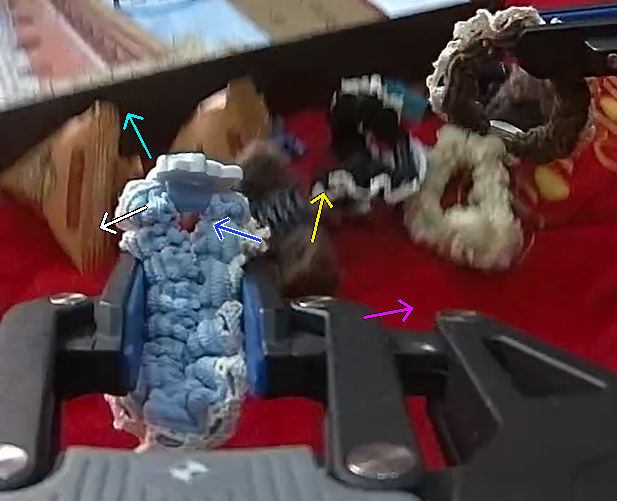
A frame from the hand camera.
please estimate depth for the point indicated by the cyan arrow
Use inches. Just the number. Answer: 9.9
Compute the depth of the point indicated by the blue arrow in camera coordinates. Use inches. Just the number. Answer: 5.9
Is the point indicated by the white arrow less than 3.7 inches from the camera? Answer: nope
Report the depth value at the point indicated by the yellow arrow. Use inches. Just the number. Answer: 9.1
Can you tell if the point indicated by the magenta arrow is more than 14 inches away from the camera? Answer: nope
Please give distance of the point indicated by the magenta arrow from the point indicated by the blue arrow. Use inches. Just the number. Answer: 4.2
